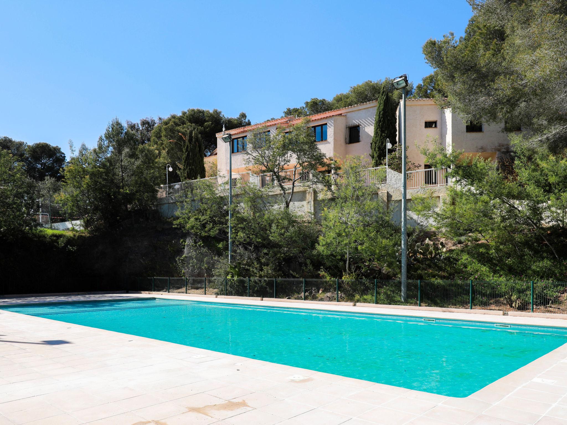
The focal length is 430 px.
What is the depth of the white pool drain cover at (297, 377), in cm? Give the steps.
Endpoints: (287, 377), (307, 378)
True size ≈ 30.9 cm
Size in the image = sqrt((307 - 287)^2 + (378 - 377)^2) = 20 px
Distance from the camera = focal length * true size / size in the image = 430 * 30.9 / 20 = 664.4 cm
